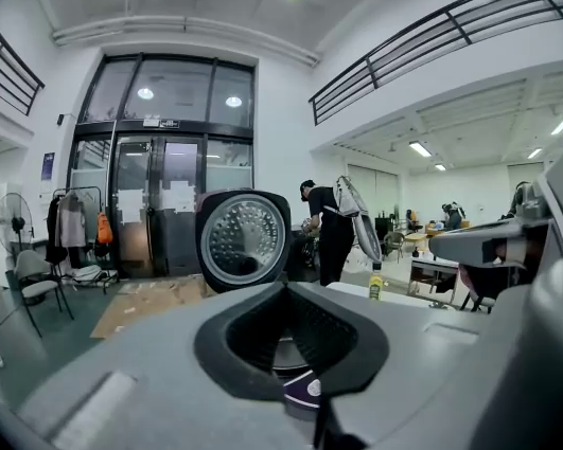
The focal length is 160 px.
Prompt: Which one is closer up, point (148,212) or point (257,132)?
Response: point (148,212)

Prompt: Find the depth of point (302,117). Round it. Don't use digits.
Response: two hundred ninety-seven centimetres

Prompt: More than 400 centimetres between the camera and point (421,145)? Answer yes or no.
Response: no

